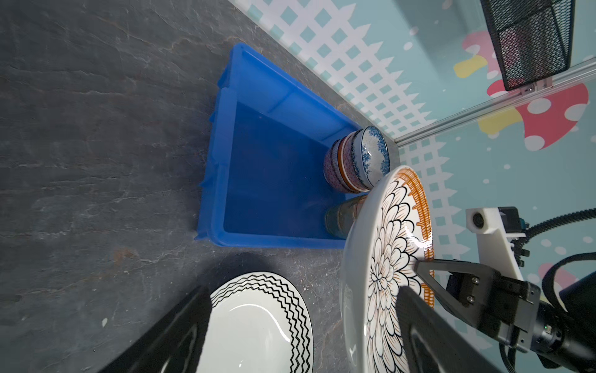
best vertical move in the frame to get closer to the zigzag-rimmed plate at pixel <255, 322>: down
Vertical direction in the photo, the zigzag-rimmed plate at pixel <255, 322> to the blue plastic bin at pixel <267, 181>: up.
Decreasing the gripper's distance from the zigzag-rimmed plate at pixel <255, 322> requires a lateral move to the left.
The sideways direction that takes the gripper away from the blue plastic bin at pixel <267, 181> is right.
